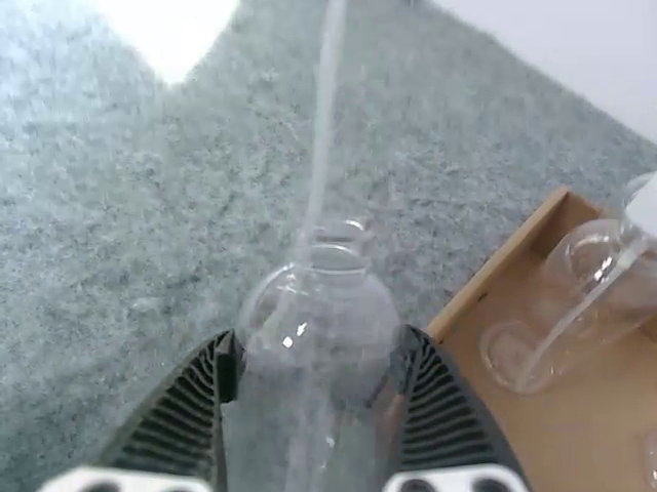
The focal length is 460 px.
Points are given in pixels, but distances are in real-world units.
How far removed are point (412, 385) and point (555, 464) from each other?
0.548ft

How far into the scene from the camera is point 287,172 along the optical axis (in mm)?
301

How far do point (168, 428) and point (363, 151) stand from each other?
0.881ft

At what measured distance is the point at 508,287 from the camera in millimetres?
280

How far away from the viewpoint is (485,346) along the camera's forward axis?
25.7cm

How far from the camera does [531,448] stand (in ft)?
0.747

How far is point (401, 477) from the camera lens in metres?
0.080

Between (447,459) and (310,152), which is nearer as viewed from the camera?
(447,459)

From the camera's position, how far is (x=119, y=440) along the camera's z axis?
0.271 feet

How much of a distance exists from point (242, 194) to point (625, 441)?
0.816 feet

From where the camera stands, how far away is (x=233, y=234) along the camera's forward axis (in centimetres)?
26.9

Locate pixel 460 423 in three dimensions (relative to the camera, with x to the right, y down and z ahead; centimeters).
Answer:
(2.4, 3.5, 9.1)

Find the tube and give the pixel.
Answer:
[323,123]

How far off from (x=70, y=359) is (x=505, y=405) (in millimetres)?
215

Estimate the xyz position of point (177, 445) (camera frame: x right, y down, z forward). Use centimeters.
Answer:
(-2.9, 3.6, 8.5)

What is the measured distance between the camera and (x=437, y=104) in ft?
1.241

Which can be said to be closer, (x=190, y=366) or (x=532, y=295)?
(x=190, y=366)

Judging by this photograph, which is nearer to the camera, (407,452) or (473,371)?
(407,452)
